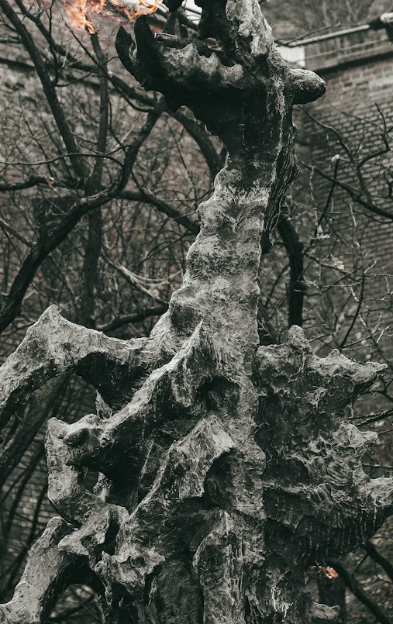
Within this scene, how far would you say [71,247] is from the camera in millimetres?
19388

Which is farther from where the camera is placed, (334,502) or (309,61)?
(309,61)

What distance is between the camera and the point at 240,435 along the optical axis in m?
6.84

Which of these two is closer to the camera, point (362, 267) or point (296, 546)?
point (296, 546)

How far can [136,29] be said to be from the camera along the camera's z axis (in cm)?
682

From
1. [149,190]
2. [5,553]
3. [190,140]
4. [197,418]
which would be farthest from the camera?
[190,140]

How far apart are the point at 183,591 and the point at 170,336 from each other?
1115 millimetres

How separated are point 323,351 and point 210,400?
36.3 ft

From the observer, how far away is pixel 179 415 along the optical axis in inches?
264

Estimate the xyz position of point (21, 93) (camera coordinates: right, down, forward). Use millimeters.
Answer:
(-2382, -2973, 22736)

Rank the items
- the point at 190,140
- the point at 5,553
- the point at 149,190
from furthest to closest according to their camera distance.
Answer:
the point at 190,140
the point at 149,190
the point at 5,553

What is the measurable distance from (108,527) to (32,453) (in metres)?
12.3

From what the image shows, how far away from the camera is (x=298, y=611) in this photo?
6.89 meters

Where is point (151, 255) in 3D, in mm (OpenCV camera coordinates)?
(-471, -593, 17564)

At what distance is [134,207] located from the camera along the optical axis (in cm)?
2024

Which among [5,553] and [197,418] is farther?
[5,553]

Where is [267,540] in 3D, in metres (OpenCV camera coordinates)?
(0.29, 0.93, 6.86)

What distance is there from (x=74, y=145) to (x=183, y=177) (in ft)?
26.5

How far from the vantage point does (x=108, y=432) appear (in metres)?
6.57

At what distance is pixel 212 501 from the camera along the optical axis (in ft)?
22.0

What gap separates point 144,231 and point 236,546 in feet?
43.9

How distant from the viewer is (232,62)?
712 cm

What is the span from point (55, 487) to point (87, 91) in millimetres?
15922
